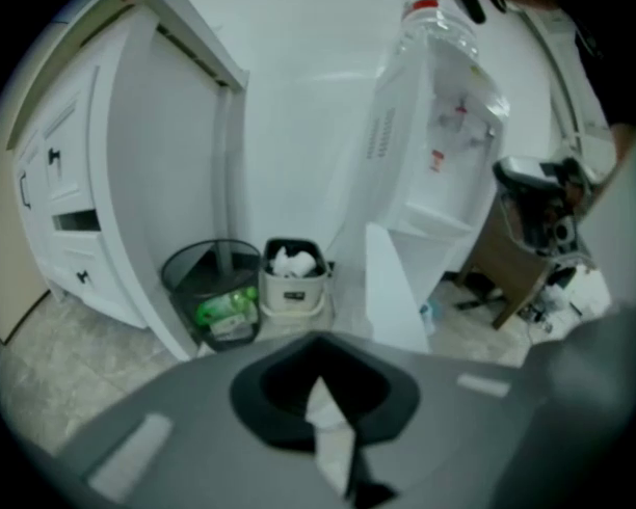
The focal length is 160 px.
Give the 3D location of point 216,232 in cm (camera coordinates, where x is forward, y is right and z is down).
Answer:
(53.6, -38.7, -8.5)

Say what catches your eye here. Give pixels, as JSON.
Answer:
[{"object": "door", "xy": [392, 289]}, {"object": "clear bottle", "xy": [441, 31]}]

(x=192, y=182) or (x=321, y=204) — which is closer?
(x=192, y=182)

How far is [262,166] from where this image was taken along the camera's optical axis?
49.3cm

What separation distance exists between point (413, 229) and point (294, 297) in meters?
0.328

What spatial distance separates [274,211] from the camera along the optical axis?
576 mm

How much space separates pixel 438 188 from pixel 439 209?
0.049m

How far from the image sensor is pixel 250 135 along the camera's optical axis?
43.6 centimetres

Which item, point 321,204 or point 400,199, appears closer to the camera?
point 400,199

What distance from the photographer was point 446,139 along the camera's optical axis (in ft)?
0.745

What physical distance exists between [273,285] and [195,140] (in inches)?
17.31

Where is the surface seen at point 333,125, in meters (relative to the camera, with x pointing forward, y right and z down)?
(0.443, 0.050, -0.442)

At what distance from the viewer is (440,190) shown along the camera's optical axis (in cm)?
28.0

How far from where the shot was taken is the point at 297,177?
1.715ft

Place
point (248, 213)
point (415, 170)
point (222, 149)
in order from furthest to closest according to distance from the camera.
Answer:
point (248, 213) > point (222, 149) > point (415, 170)

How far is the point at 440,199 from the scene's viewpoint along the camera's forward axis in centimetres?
29.0

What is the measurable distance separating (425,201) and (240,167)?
57.7 cm

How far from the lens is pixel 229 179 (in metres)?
0.497
